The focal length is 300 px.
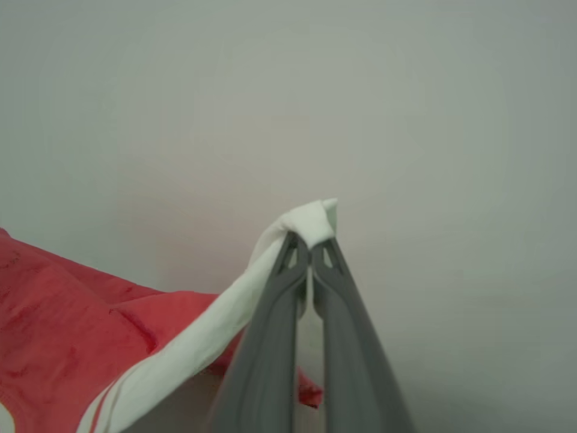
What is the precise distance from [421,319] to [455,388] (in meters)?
0.14

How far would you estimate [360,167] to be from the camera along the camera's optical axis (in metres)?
0.32

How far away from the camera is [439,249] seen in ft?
1.06

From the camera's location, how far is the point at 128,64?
36.8 centimetres

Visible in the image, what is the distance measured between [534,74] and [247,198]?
32.1cm

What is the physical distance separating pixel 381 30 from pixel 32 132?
1.817 feet

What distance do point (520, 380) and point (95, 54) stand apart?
0.70m

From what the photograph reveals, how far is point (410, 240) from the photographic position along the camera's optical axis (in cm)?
33.0

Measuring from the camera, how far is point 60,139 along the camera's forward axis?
0.47m

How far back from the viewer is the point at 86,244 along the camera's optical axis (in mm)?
564

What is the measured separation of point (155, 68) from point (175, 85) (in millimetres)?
32

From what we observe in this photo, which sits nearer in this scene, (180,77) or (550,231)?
(550,231)

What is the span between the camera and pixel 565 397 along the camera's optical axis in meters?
0.34

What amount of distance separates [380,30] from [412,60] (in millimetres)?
39

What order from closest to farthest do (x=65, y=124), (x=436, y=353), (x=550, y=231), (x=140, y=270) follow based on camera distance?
(x=550, y=231), (x=436, y=353), (x=65, y=124), (x=140, y=270)

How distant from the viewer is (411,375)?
16.45 inches

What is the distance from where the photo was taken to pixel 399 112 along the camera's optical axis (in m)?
0.28

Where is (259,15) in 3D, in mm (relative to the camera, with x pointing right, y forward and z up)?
(-29, 289, 201)

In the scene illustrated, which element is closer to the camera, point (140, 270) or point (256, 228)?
point (256, 228)

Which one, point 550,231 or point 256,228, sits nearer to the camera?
point 550,231

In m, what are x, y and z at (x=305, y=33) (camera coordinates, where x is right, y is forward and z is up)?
(0.016, 0.281, 0.178)

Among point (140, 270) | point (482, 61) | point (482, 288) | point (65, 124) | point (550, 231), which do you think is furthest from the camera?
point (140, 270)

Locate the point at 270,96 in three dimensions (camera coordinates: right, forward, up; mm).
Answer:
(-20, 319, 131)
